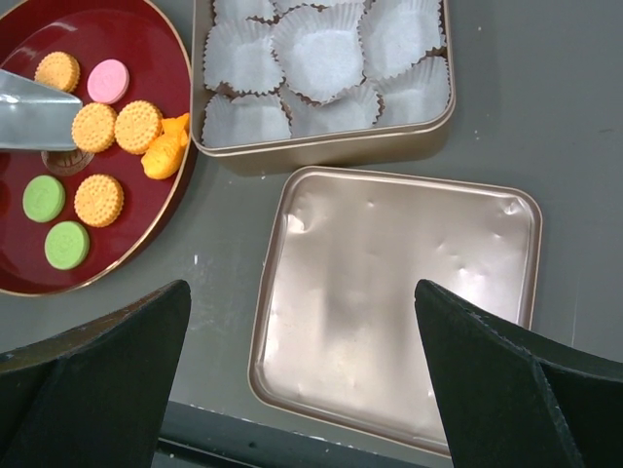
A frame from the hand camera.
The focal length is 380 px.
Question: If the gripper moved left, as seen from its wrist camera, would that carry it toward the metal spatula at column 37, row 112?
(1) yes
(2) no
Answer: (1) yes

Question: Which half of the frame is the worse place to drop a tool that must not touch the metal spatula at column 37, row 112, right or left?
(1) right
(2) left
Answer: (2) left

